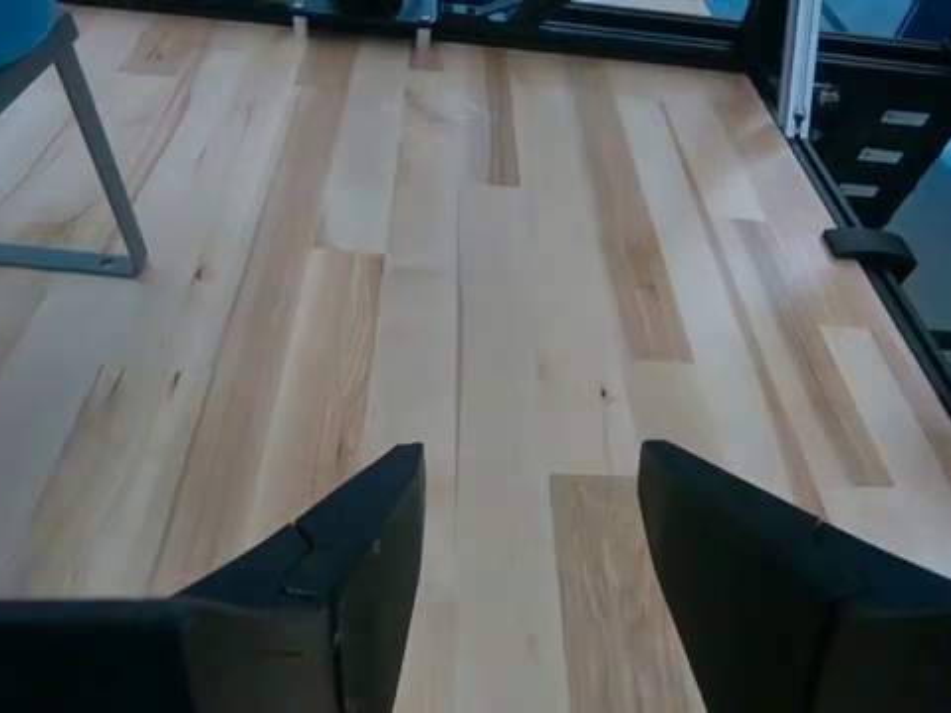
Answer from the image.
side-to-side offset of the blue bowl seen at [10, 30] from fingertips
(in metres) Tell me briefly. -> Something like 0.179 m left.
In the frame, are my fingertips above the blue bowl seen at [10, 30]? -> No.
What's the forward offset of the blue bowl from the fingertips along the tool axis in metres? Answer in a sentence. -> That'd be 0.157 m.
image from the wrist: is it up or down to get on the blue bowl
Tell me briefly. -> Up in the wrist-cam view.
